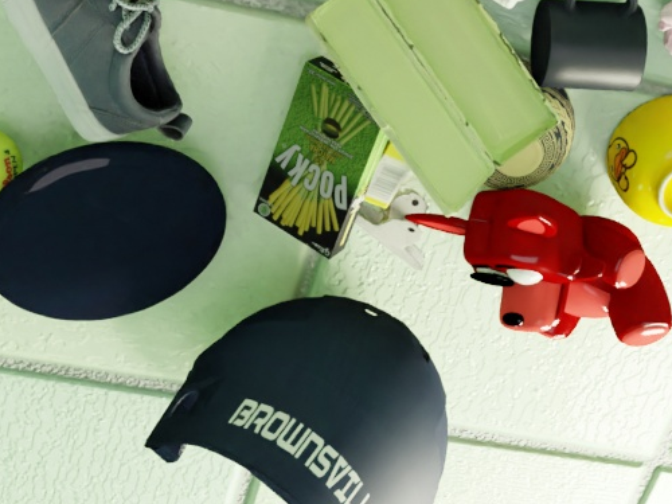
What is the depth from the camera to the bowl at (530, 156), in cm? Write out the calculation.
Opposite edges: (560, 89), (499, 190)
Real span across the line of sight ≈ 9.7 cm
Apparent span = sqrt((560 - 499)^2 + (190 - 89)^2) = 118 px
Focal length ≈ 1230 px
Distance from the camera = focal length * real span / apparent span = 1230 * 9.7 / 118 = 101.1 cm
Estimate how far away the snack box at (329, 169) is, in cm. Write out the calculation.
Opposite edges: (334, 66), (278, 228)
Real span across the line of sight ≈ 14.0 cm
Apparent span = sqrt((334 - 278)^2 + (228 - 66)^2) = 171 px
Distance from the camera = focal length * real span / apparent span = 1230 * 14.0 / 171 = 100.7 cm
